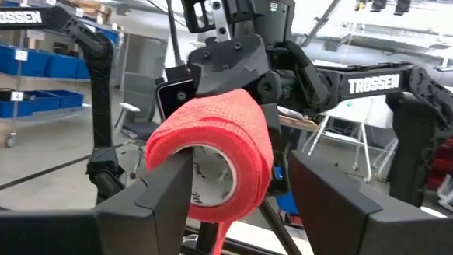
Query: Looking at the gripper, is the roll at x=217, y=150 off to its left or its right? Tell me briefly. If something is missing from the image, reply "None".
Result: Left, as far as I can tell.
